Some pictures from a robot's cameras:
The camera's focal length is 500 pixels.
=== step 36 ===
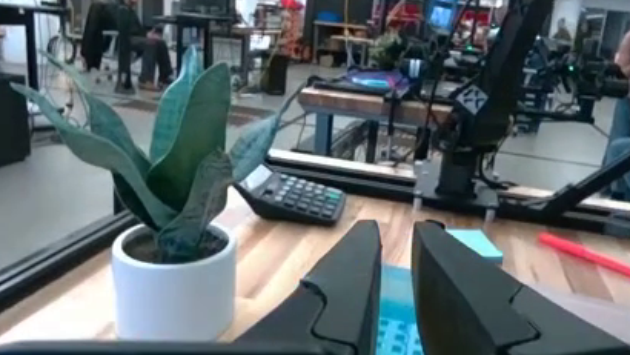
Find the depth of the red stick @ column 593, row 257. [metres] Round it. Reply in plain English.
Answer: 0.6 metres.
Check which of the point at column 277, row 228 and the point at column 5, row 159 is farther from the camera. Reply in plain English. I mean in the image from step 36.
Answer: Farther: the point at column 5, row 159
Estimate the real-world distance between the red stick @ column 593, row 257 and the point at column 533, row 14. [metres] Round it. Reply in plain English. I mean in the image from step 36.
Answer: They're about 0.3 metres apart.
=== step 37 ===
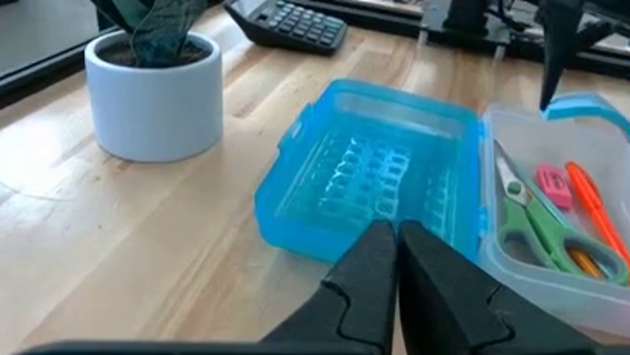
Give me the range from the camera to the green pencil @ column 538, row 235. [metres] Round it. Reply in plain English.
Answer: Estimated at 0.3 metres.
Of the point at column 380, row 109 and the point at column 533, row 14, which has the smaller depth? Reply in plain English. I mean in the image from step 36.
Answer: The point at column 533, row 14 is closer.
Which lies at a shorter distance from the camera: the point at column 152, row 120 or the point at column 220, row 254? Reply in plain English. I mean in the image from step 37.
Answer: I'd say the point at column 220, row 254.
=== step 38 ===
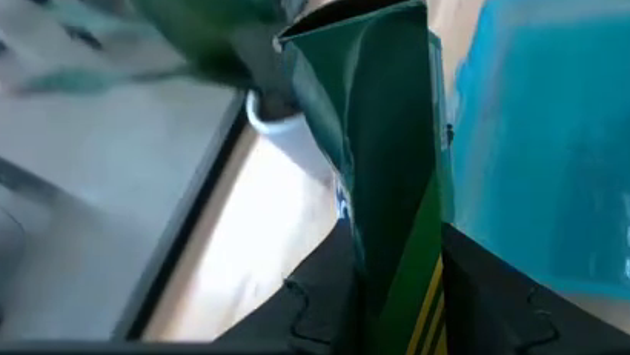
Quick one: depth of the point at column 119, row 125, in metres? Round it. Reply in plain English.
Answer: The depth is 2.9 metres.
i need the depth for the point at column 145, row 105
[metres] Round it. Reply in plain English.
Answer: It's roughly 2.8 metres from the lens.
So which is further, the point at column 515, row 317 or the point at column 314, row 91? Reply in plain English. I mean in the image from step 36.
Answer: The point at column 314, row 91 sits farther back.
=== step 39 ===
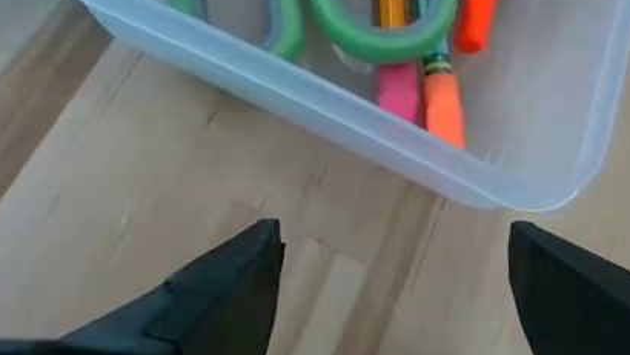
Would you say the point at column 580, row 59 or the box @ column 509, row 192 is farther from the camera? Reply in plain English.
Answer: The point at column 580, row 59 is deeper.
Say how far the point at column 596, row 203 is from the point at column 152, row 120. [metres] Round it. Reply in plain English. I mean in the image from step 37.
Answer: Close to 0.3 metres.
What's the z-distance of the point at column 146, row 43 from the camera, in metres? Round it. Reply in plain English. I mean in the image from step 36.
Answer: Approximately 5.0 metres.
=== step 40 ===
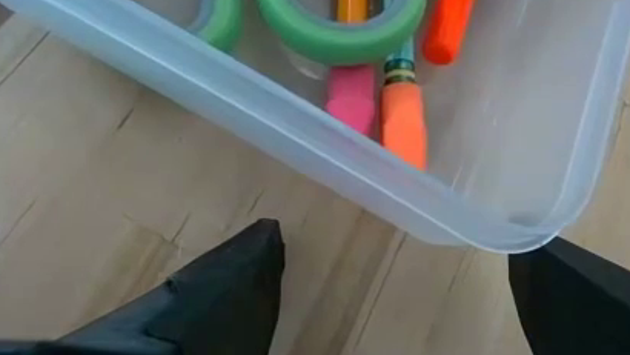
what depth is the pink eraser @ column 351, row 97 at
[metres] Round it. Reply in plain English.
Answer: Roughly 0.1 metres.
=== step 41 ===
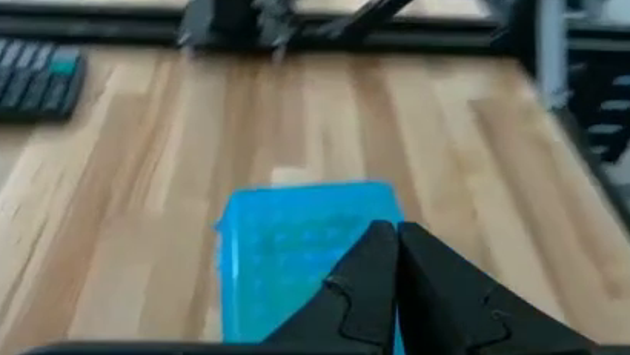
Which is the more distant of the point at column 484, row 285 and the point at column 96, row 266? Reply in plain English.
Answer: It would be the point at column 96, row 266.
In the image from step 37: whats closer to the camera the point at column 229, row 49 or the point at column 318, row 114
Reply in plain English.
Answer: The point at column 318, row 114 is closest.
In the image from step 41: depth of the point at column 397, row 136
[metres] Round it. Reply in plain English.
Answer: Its depth is about 0.5 metres.
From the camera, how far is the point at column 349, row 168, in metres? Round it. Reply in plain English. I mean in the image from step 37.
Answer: Roughly 0.4 metres.
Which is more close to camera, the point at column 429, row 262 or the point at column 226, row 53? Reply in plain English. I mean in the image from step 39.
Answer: The nearer one is the point at column 226, row 53.
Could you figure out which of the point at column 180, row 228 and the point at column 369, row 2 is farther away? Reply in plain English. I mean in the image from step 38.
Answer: That would be the point at column 180, row 228.
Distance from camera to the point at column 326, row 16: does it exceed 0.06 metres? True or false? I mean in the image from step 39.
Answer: true
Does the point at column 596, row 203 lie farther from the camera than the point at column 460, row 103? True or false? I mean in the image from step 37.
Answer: false
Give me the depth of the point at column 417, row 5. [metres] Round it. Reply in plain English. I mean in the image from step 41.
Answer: I'd say 0.7 metres.
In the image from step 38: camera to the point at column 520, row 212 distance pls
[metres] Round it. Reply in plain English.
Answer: Around 0.3 metres.
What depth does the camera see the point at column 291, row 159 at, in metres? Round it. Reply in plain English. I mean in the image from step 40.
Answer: That's 0.1 metres.
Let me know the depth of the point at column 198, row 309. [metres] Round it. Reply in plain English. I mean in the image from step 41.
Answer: That's 0.4 metres.
